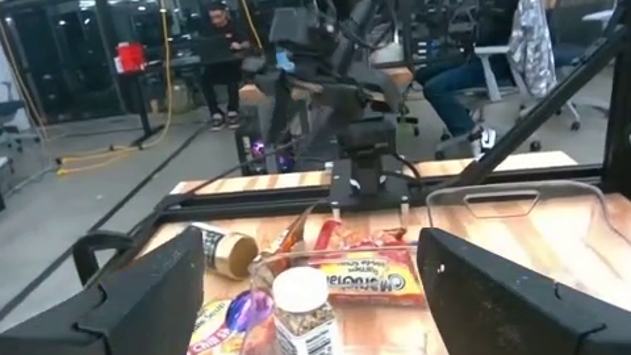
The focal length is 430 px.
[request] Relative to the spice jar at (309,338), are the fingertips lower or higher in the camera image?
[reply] The fingertips are higher in the camera image.
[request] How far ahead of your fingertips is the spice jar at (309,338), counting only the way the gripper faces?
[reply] Roughly 0.18 m ahead of the tips.
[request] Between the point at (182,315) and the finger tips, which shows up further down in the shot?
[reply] In the shot, the point at (182,315) appears further down.
